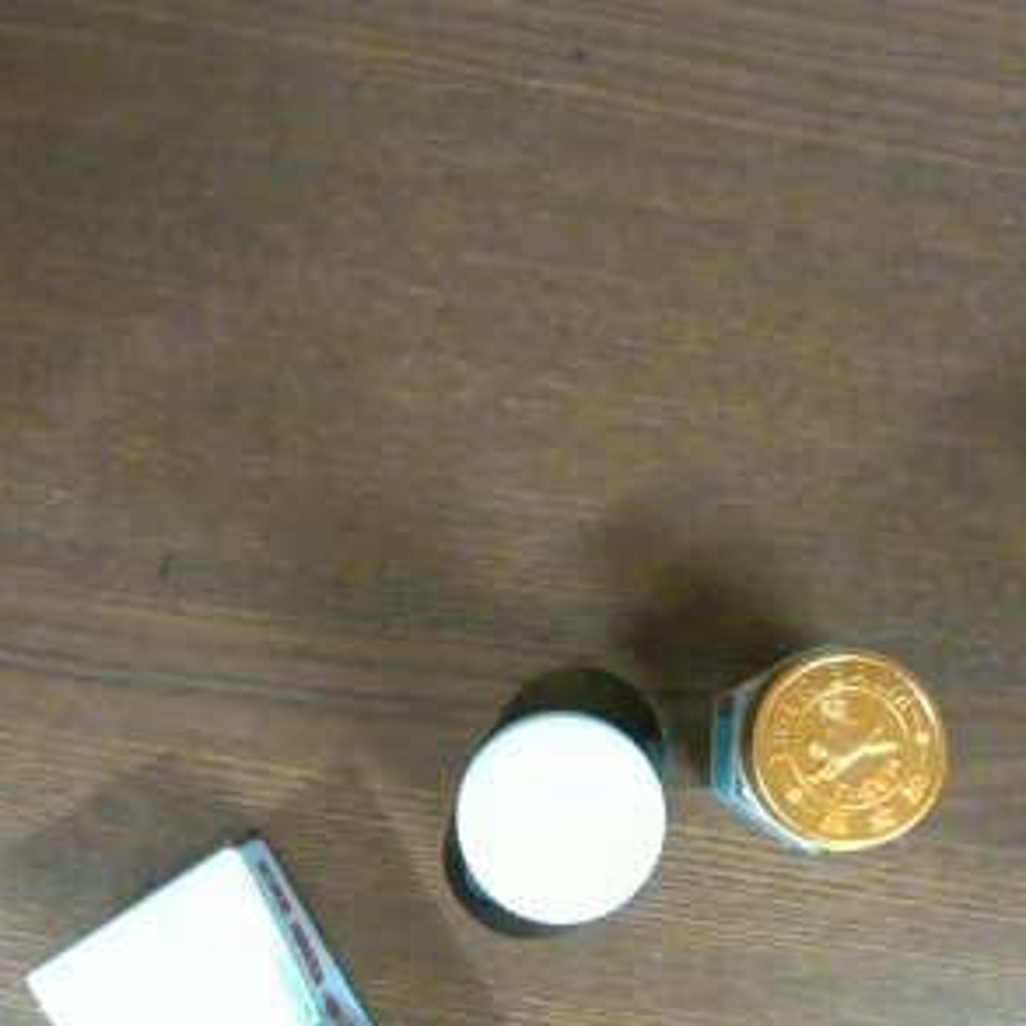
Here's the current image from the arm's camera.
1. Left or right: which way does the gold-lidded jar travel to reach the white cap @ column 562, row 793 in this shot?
left
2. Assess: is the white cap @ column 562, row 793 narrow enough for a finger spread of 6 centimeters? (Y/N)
Y
